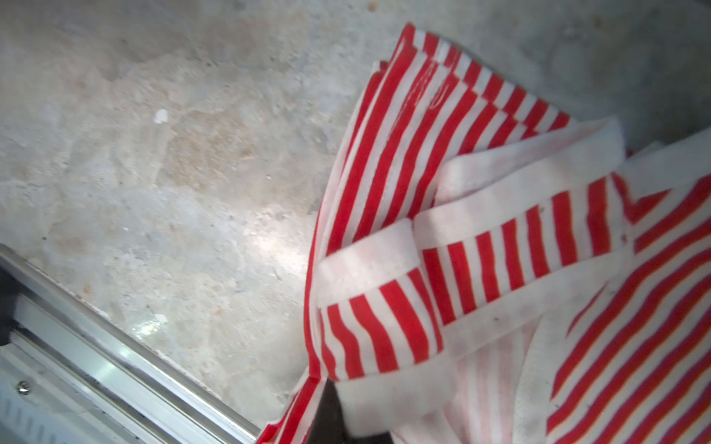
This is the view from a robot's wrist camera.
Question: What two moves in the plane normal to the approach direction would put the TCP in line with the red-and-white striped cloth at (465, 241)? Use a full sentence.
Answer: Getting the TCP in line with the red-and-white striped cloth takes 5.3 cm right and 3.9 cm up.

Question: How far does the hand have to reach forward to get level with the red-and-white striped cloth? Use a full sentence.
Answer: The gripper's remaining advance to be level with the red-and-white striped cloth is 3.1 cm.

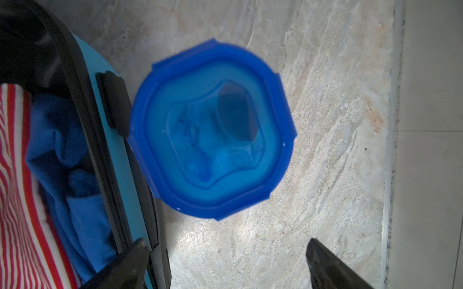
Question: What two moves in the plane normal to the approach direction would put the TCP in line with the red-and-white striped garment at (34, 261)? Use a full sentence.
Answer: Getting the TCP in line with the red-and-white striped garment takes 18.2 cm left and 6.9 cm down.

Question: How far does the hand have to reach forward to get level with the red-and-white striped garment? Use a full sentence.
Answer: The gripper's remaining advance to be level with the red-and-white striped garment is 3.6 cm.

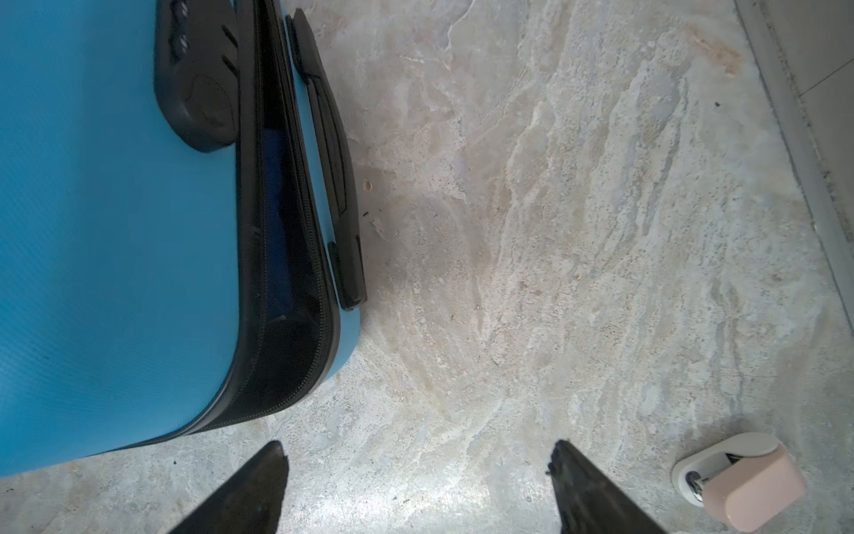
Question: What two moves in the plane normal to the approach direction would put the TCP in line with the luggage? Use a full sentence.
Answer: Getting the TCP in line with the luggage takes 8.4 cm left and 3.8 cm up.

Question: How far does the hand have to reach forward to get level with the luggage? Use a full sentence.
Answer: The gripper's remaining advance to be level with the luggage is 4.0 cm.

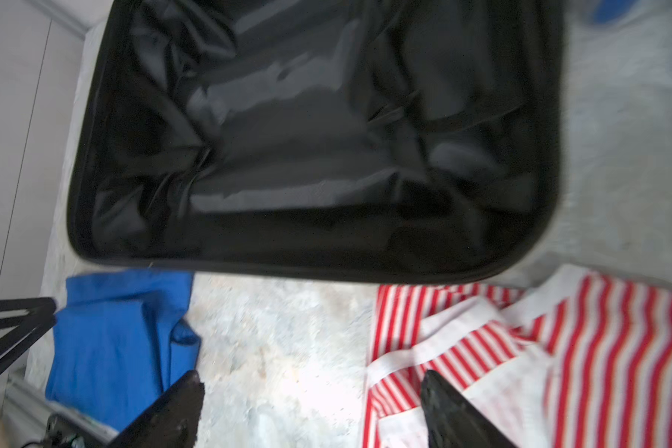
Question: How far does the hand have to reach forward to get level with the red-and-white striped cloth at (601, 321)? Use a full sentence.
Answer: The gripper's remaining advance to be level with the red-and-white striped cloth at (601, 321) is 6.0 cm.

